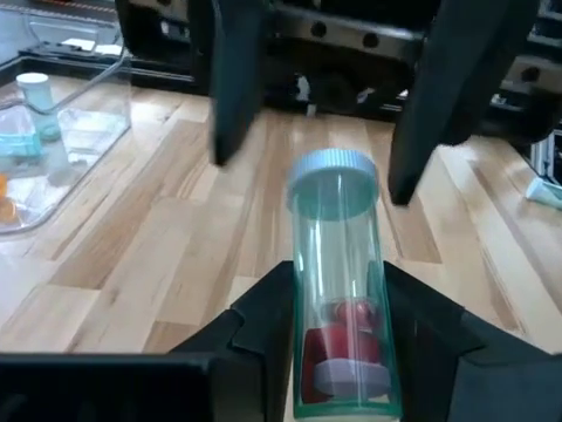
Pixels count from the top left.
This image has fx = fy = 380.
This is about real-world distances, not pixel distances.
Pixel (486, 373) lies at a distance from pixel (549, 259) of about 39 centimeters.
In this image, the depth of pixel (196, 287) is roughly 29 centimeters.
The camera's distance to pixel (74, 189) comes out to 37 centimeters.
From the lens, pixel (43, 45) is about 61 centimeters away.
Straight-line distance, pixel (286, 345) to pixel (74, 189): 35 centimeters.
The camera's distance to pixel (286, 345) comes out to 8 centimeters.
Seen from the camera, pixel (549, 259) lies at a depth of 35 centimeters.
